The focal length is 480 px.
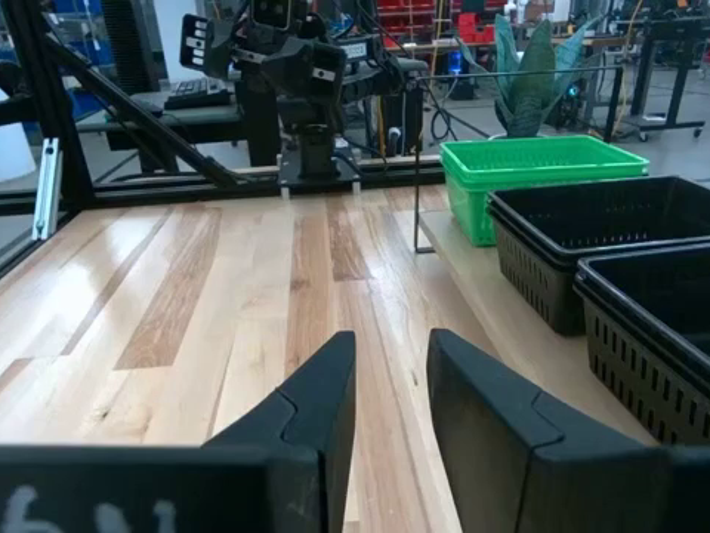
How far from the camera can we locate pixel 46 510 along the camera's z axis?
3.5cm

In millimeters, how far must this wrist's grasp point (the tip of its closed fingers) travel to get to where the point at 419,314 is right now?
304

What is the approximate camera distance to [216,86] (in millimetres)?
1140

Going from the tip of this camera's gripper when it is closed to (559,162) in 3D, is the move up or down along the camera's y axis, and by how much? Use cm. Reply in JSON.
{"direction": "up", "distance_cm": 12.5}

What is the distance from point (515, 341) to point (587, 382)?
0.050 metres

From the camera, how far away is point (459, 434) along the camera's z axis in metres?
0.083

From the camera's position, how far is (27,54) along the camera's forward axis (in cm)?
61.0

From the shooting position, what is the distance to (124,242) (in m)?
0.583

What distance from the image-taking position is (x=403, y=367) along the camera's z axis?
0.349 metres

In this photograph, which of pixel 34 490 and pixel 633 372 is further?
pixel 633 372

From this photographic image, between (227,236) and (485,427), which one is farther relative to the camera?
(227,236)

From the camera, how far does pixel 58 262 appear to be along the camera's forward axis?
53.7 cm

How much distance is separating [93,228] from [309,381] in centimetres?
65.4

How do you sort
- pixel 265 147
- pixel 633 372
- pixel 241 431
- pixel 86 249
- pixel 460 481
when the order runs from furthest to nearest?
pixel 265 147 > pixel 86 249 > pixel 633 372 > pixel 460 481 > pixel 241 431

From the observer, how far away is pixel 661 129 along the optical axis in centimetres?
360.9

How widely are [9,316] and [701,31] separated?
4.487 meters

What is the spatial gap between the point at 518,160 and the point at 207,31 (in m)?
0.359

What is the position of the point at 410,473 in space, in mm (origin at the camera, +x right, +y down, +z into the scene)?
(31, 117, 270)

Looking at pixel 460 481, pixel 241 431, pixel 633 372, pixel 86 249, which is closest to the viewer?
pixel 241 431

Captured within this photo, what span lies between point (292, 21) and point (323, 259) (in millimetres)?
282

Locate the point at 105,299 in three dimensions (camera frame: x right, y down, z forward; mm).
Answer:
(-243, 32, 457)

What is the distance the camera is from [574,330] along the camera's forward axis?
30.0 cm

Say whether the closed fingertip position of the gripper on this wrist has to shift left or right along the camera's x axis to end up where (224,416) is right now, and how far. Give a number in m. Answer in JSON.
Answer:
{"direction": "left", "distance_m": 0.095}

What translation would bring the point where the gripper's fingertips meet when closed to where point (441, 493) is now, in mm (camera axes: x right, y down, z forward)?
(39, 104, 148)

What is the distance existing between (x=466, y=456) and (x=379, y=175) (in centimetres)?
67.4

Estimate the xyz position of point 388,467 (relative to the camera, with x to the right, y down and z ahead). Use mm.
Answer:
(19, 116, 274)

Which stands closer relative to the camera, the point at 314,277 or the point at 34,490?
the point at 34,490
